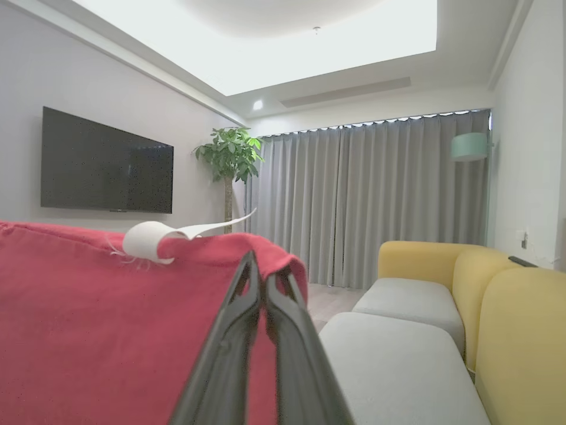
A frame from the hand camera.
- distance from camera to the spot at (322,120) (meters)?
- 3.951 meters.
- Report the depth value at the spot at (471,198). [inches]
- 126.1 inches.
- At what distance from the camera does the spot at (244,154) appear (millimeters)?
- 3569 millimeters.
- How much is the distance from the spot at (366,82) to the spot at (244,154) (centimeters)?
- 156.4 centimeters.
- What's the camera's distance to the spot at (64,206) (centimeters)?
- 206.0 centimeters.
